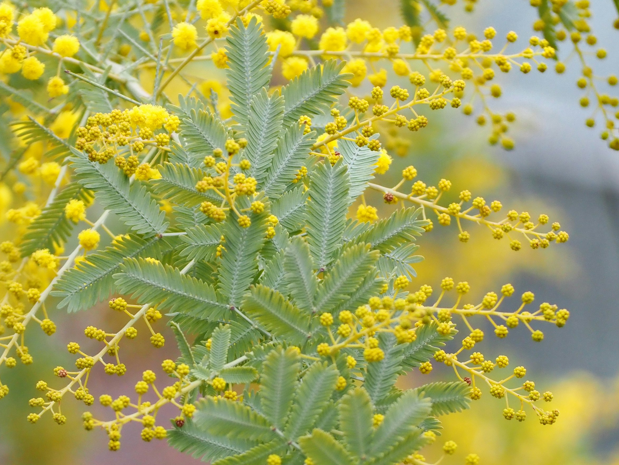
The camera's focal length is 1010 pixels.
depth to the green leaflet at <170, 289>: 21.3 cm
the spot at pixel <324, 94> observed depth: 23.4 cm
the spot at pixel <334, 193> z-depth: 21.7 cm
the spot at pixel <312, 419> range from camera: 20.6 cm
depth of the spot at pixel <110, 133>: 21.4 cm
